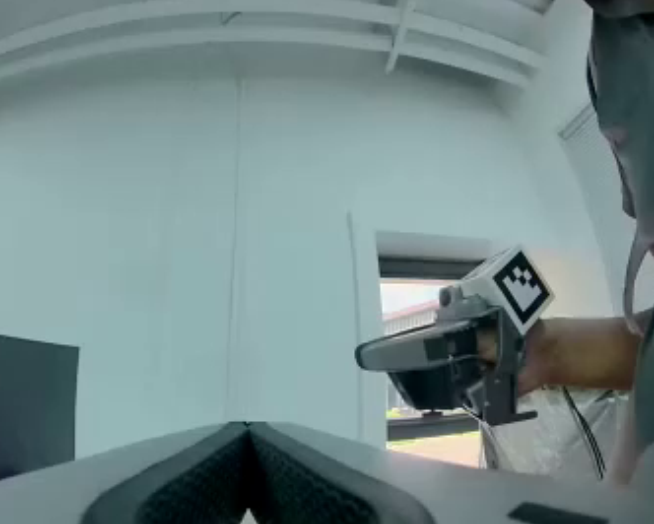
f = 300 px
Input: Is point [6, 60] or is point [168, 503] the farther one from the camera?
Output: point [6, 60]
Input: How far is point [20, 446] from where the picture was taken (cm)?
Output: 32.4
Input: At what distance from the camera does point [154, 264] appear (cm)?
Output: 108.6
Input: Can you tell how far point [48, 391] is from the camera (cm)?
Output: 44.5
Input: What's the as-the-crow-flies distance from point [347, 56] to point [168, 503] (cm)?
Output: 234.8
